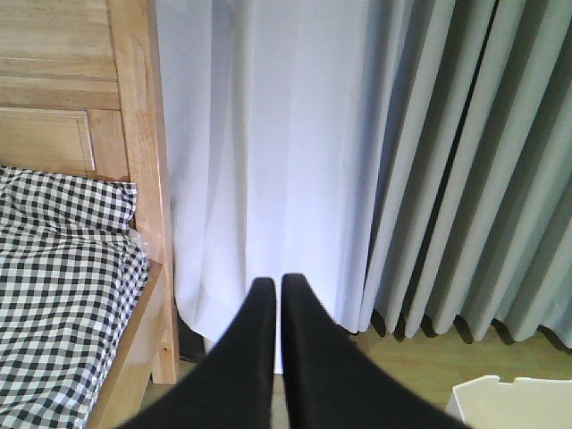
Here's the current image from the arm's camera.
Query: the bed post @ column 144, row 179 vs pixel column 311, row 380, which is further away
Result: The bed post @ column 144, row 179
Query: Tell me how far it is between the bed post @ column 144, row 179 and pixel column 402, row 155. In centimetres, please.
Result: Around 59.9 centimetres
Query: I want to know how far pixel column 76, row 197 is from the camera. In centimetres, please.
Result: Around 85.5 centimetres
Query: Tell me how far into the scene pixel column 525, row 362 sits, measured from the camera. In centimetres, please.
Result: Around 132.2 centimetres
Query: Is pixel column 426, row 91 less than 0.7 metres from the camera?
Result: No
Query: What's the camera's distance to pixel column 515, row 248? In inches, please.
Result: Around 46.8 inches
